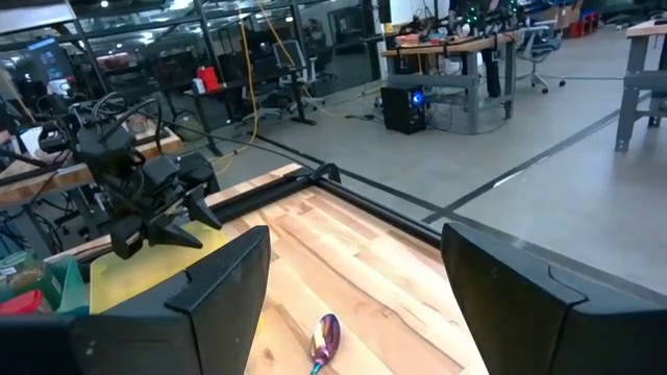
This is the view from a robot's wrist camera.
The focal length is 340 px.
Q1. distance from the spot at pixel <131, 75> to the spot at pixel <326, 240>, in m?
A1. 4.30 meters

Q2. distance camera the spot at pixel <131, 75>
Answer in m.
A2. 3.94 meters

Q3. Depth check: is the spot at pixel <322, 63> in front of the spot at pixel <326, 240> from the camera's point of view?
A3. no

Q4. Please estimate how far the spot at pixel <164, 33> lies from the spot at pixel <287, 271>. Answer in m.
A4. 4.43 meters

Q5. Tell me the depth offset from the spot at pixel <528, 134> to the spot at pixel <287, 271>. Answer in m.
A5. -2.72 meters

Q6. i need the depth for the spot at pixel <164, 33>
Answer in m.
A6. 4.02 meters

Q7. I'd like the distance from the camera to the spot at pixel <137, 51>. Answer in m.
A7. 3.92 meters

